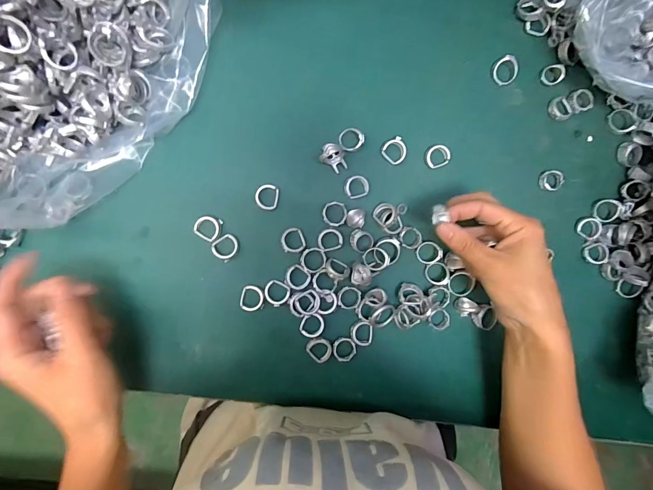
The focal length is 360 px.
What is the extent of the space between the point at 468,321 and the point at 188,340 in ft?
0.916

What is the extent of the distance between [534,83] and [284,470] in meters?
0.418

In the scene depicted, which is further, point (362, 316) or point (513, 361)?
point (362, 316)

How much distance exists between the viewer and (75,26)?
26.8 cm

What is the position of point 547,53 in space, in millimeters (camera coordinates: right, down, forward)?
(231, -201, 374)

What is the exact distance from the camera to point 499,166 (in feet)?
1.230

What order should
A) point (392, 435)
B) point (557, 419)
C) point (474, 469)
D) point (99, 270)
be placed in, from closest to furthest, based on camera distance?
point (392, 435), point (557, 419), point (99, 270), point (474, 469)

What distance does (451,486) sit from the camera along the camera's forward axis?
214 millimetres

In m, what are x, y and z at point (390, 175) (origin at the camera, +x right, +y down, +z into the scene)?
(0.064, -0.070, 0.357)

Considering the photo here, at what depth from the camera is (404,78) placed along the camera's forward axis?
0.356 m

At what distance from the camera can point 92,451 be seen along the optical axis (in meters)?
0.258

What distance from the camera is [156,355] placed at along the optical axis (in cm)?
33.7

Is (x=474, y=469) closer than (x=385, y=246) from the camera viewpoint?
No

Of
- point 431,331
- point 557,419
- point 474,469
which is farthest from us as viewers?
point 474,469

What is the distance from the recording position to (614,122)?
385 millimetres

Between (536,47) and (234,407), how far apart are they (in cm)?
49.4

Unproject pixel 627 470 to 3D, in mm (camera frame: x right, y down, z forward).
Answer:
(1102, 824, 1308)

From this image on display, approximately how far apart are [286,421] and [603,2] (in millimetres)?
438

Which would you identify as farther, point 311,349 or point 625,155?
point 625,155

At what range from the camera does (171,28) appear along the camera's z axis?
0.981ft

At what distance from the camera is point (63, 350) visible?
0.246 meters

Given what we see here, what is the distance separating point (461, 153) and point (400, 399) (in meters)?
0.258

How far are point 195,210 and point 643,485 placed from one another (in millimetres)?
1841
